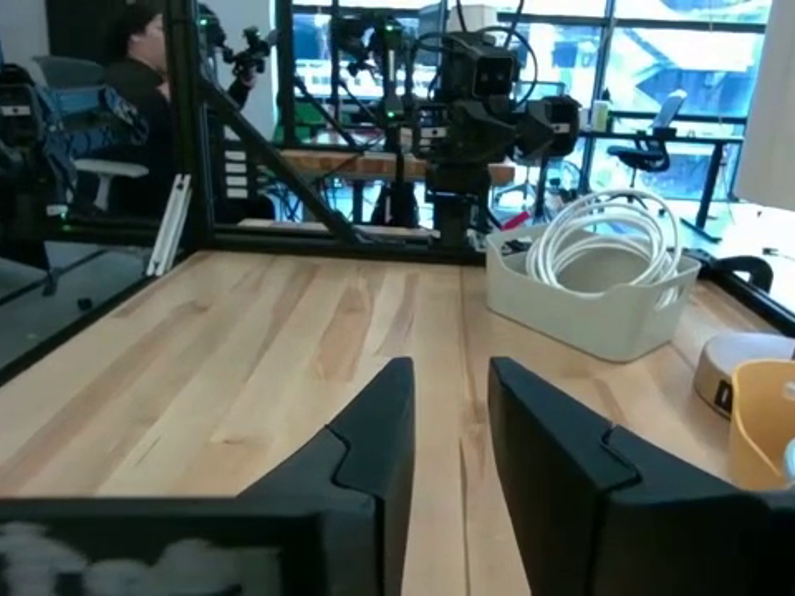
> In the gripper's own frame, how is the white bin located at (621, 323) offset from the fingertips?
7.1 in right / 5.4 in down / 13.8 in forward
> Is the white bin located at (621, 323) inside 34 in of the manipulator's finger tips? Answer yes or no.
Yes
